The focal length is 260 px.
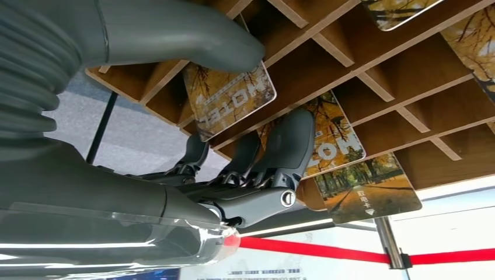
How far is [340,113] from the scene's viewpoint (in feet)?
0.498

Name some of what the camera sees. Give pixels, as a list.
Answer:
- card [230,97]

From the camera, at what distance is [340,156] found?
144 mm
